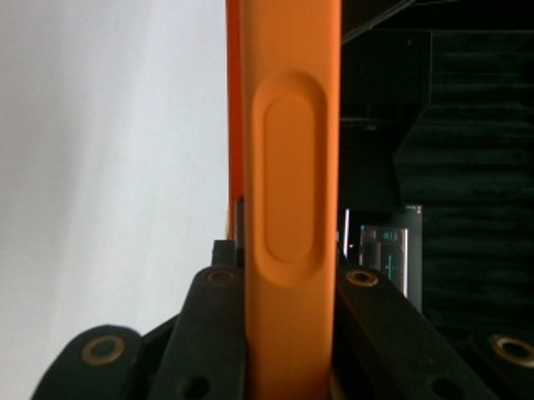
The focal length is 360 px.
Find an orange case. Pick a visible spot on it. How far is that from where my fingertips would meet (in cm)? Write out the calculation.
Where the fingertips would meet: at (269, 220), depth: about 11.2 cm
Orange case: at (289, 29), depth: about 4.4 cm
Forward = object depth - fingertip depth = 4.4 - 11.2 = -6.8 cm
Right of the fingertips: about -0.3 cm
Down from the fingertips: about -2.8 cm
Distance = sqrt(forward^2 + right^2 + down^2) = sqrt((-6.8)^2 + (-0.3)^2 + (-2.8)^2) = 7.4 cm
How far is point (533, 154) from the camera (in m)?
2.143
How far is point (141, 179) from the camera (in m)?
0.256
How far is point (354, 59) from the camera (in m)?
1.651
